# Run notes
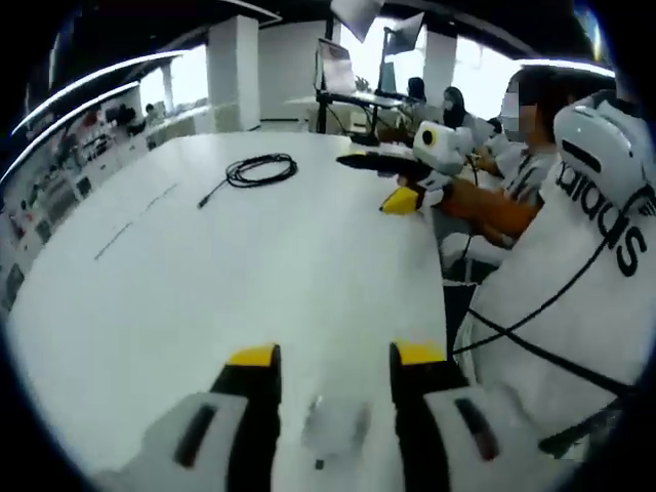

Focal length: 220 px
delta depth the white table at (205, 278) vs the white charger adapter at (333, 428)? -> 0.134 m
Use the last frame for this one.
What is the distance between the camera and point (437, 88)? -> 3.148 m
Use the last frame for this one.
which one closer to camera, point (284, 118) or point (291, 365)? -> point (291, 365)
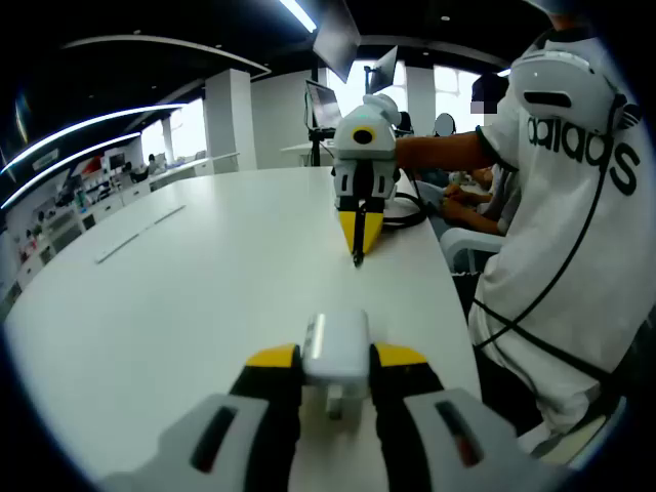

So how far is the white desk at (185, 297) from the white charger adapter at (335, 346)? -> 0.172 m
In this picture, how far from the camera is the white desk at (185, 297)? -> 0.178 m
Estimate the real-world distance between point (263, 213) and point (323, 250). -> 0.180 m
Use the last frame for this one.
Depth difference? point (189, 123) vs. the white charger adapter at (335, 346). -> 4.026 m
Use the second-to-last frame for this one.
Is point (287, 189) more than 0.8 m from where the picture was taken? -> no
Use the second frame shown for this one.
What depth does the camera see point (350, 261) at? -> 0.230 m
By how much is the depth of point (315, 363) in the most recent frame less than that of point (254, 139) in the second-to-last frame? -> 0.590 m
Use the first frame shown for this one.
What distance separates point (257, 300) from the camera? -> 0.214 m
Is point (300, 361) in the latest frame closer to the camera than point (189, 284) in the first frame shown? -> yes
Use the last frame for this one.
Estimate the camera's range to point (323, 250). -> 0.252 m
